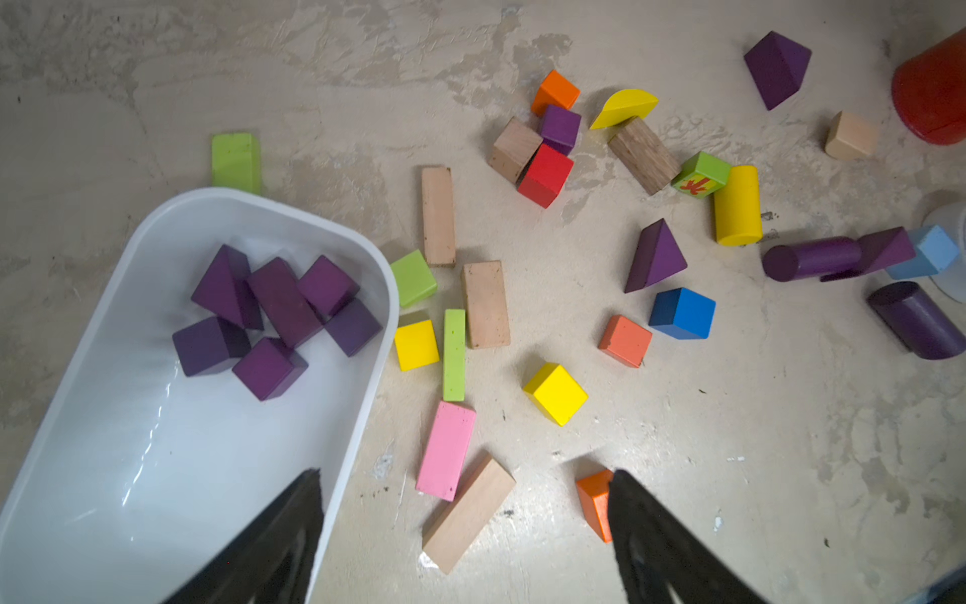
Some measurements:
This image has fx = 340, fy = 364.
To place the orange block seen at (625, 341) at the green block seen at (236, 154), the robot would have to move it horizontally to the left in the image.
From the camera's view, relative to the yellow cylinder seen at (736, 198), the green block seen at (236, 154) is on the left.
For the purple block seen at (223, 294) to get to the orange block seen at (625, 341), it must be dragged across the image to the right.
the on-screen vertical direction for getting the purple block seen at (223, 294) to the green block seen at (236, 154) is up
